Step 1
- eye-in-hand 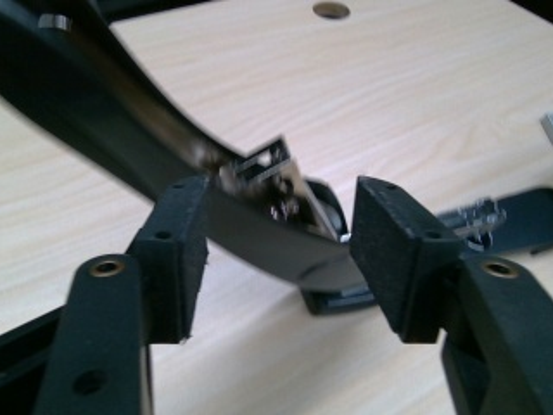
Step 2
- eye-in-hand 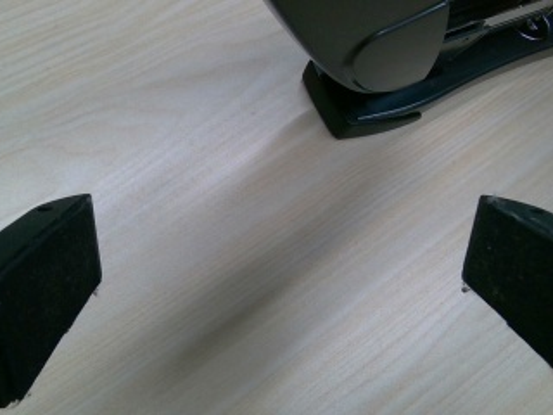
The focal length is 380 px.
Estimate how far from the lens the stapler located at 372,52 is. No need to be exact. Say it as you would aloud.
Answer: thirteen centimetres
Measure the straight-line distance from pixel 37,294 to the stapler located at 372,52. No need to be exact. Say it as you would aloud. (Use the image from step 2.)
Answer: twelve centimetres
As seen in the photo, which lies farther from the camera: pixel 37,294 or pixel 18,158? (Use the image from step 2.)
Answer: pixel 18,158
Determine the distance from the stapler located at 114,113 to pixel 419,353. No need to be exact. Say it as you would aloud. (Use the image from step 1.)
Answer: twenty-three centimetres
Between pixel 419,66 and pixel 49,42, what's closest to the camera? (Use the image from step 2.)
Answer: pixel 419,66
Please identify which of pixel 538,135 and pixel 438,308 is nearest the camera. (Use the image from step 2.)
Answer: pixel 438,308
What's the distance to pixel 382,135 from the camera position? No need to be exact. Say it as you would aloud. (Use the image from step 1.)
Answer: thirty-six centimetres
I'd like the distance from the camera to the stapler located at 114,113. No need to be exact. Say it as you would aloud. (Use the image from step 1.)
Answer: eleven centimetres
